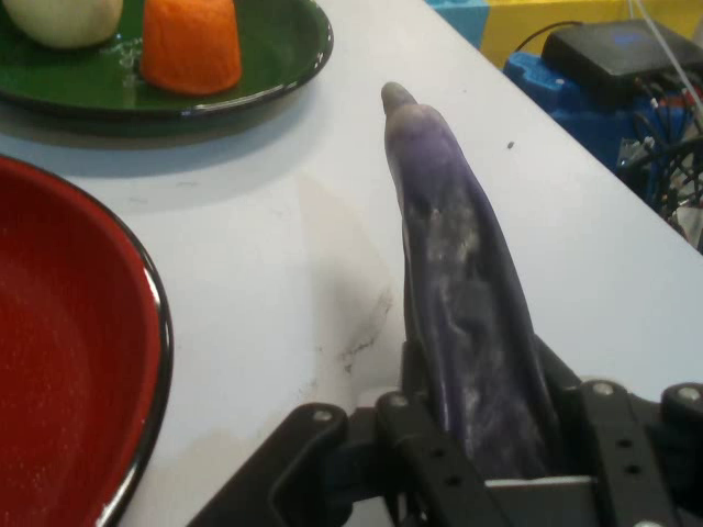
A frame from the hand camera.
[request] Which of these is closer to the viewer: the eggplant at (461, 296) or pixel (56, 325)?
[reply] eggplant at (461, 296)
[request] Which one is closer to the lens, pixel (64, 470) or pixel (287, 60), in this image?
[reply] pixel (64, 470)
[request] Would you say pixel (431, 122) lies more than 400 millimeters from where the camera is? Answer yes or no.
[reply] No
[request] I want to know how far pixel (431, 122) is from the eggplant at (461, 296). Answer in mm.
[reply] 61
